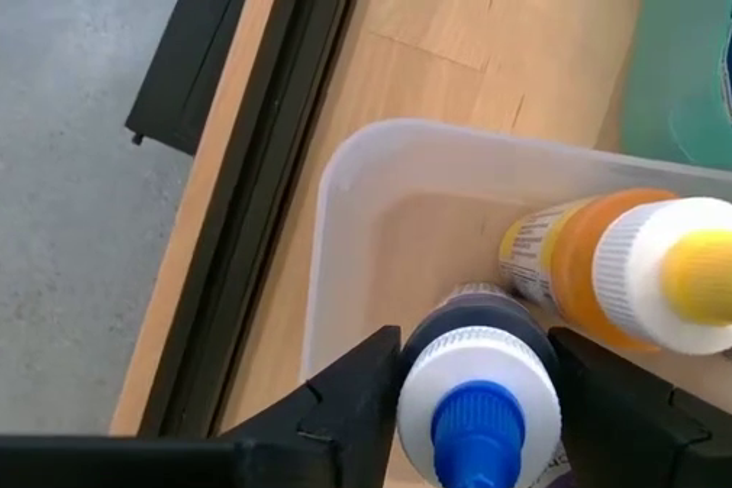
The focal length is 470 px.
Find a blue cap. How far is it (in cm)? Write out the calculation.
Pixel: (477, 420)
Endpoints: (435, 451), (519, 451)
Span in pixels = 519 - 435 = 84 px
Real span ≈ 1.2 cm
Depth = focal length × real span / span in pixels = 470 × 1.2 / 84 = 6.7 cm
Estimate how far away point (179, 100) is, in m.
0.50
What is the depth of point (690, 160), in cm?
12.3
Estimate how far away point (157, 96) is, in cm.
49.6
